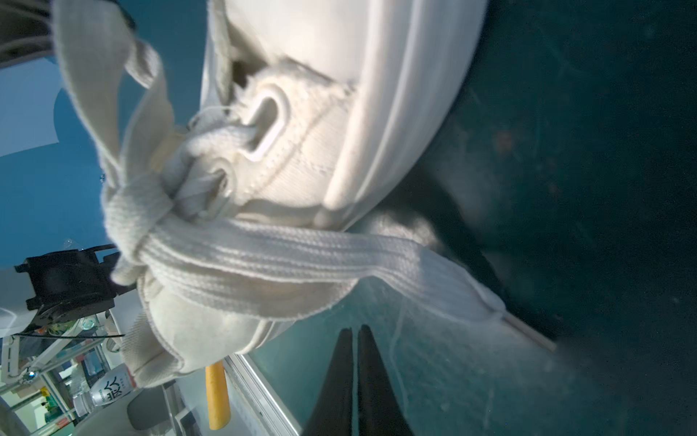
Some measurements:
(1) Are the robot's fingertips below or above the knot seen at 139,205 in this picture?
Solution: below
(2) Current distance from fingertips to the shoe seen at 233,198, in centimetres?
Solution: 6.5 cm
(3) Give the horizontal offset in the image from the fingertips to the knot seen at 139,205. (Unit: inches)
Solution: 2.5 in left
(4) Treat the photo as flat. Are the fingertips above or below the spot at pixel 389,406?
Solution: above
